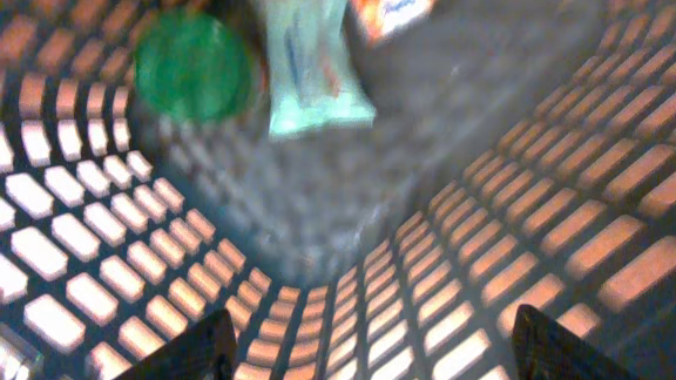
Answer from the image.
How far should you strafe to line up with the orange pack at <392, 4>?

right: 1.2 cm

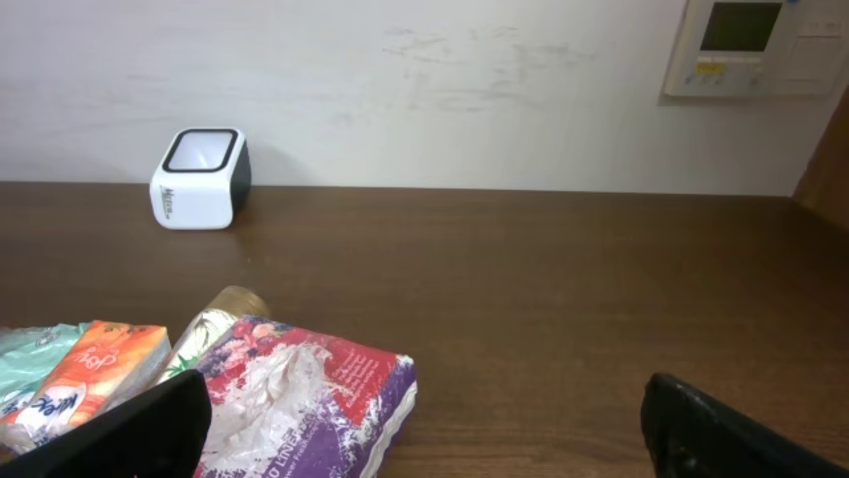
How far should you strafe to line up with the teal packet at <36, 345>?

left: 25.4 cm

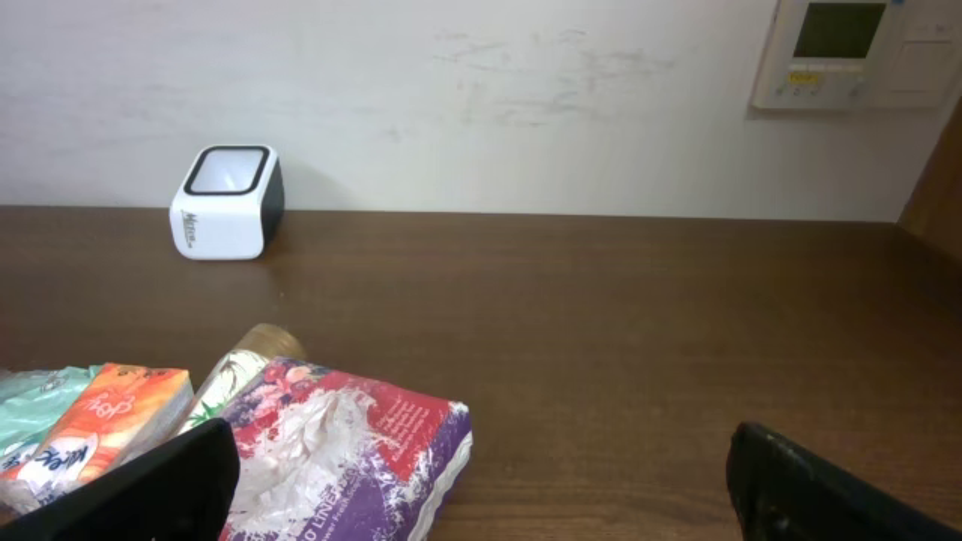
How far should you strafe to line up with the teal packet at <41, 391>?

left: 25.4 cm

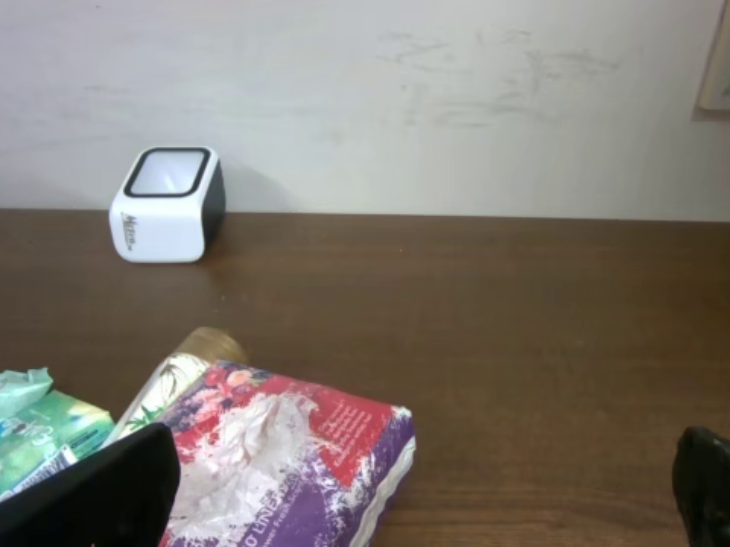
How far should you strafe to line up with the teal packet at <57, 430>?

left: 20.0 cm

